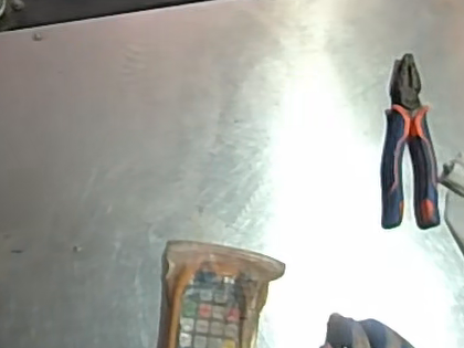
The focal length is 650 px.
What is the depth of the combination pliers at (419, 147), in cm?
74.3
